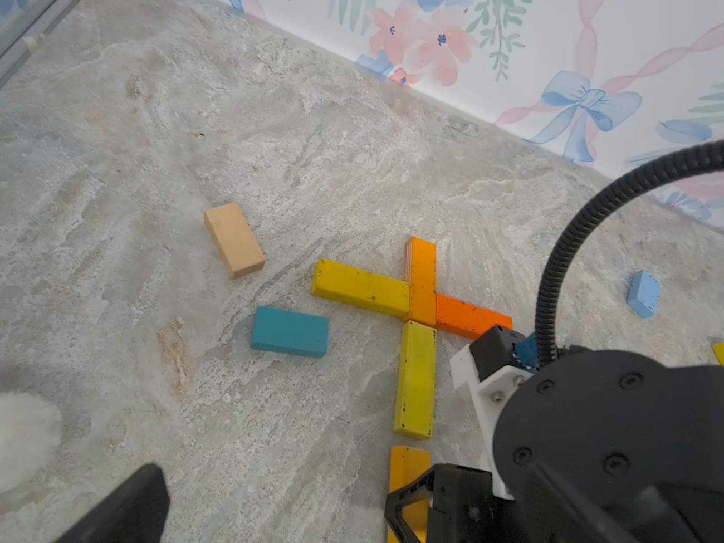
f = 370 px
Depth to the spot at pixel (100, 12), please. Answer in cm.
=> 37.2
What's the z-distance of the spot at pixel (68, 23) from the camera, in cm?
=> 35.1
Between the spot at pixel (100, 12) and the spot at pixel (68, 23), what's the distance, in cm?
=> 3.6
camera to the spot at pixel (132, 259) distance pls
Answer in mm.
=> 282
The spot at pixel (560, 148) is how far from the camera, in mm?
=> 613
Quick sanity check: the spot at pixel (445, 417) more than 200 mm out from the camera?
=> Yes.
